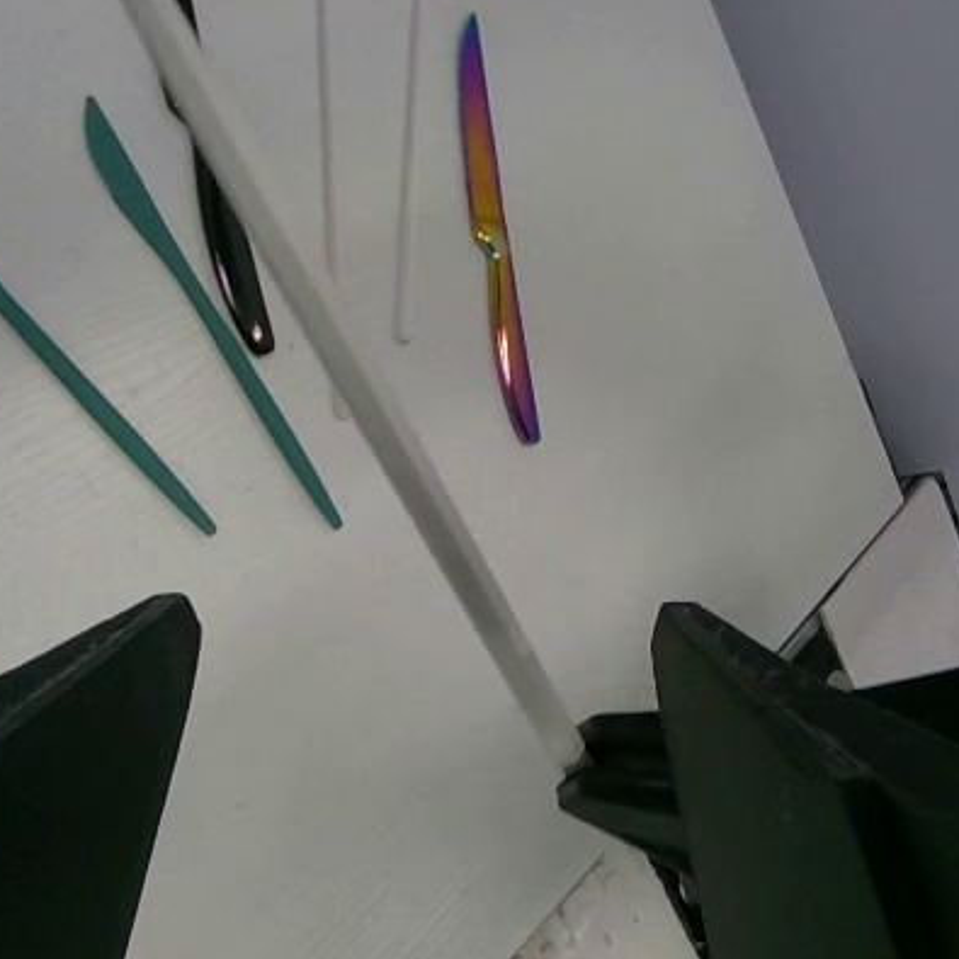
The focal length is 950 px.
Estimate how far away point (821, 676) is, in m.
0.587
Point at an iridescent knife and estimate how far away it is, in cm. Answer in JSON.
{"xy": [481, 173], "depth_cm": 45.8}
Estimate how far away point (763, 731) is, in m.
0.096
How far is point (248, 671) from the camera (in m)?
0.369
